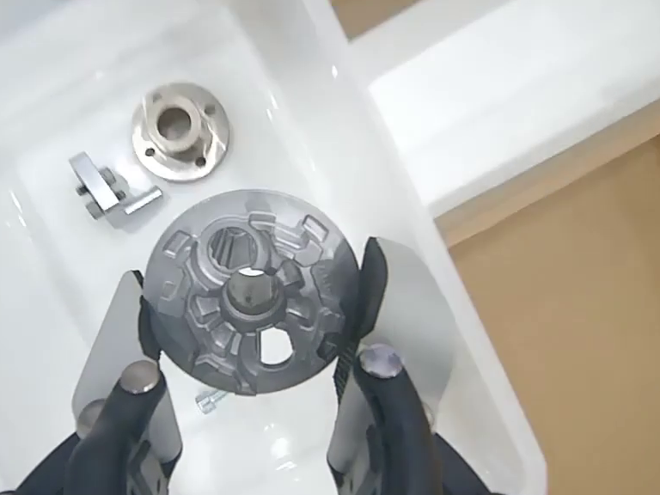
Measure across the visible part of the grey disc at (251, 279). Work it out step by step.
Real size ≈ 5.7 cm
Edges: (231, 392), (268, 190)
Size in pixels = √((268 − 231)² + (392 − 190)²) = 205 px
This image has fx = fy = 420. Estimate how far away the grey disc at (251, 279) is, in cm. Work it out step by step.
Depth = focal length × real size / size in pixels = 420 × 5.7 / 205 = 11.7 cm
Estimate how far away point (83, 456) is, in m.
0.072
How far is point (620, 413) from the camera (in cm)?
25.0
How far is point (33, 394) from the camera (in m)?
0.250
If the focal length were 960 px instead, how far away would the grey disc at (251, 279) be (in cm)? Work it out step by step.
Depth = focal length × real size / size in pixels = 960 × 5.7 / 205 = 26.7 cm
